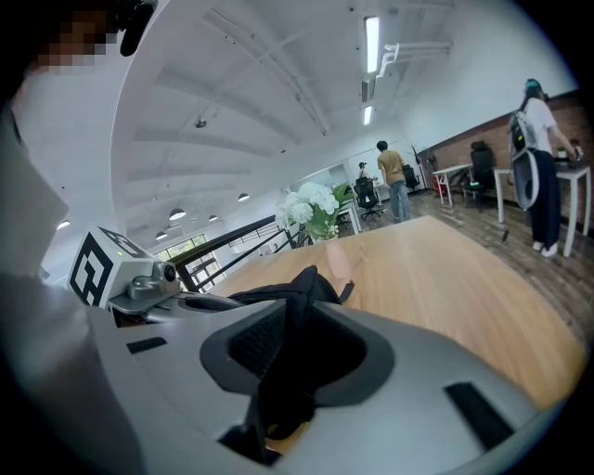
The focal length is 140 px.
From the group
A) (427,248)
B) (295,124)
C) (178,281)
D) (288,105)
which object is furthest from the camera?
(295,124)

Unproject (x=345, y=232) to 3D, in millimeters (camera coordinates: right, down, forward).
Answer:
(1119, -30, 3224)

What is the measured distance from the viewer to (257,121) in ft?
10.149

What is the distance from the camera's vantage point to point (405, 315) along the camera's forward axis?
198mm

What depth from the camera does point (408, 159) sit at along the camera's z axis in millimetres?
3749

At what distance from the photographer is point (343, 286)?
0.363 metres

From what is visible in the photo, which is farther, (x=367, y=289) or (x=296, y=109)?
(x=296, y=109)

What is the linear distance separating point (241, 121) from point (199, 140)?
119.8 centimetres

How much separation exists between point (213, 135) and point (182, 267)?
148.66 inches

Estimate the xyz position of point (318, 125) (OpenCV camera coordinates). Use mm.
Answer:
(677, -3628, 3986)

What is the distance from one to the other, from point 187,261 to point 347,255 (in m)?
0.941

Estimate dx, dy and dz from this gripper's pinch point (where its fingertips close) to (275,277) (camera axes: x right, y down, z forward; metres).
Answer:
(-0.094, 0.137, 0.473)

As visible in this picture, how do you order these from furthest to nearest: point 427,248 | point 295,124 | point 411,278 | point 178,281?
point 295,124
point 427,248
point 411,278
point 178,281

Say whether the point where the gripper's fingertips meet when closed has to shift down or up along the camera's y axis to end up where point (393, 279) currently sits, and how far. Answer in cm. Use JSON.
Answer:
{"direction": "down", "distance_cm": 6.2}

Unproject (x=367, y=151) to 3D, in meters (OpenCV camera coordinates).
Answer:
(2.482, -2.978, 4.354)

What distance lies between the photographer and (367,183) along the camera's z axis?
3.289m

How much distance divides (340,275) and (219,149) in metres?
4.743

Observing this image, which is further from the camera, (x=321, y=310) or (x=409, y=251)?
(x=409, y=251)

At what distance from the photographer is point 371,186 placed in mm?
3286

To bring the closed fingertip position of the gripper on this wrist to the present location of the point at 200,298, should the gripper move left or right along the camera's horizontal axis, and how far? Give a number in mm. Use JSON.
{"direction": "left", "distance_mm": 98}

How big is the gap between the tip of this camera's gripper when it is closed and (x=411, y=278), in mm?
325

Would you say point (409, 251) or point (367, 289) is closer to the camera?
point (367, 289)

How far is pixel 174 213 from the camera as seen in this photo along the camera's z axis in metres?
3.212

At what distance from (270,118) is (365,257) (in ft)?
14.143

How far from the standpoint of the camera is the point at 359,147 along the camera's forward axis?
440.4cm

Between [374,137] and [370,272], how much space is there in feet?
18.576

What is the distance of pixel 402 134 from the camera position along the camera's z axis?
11.580 feet
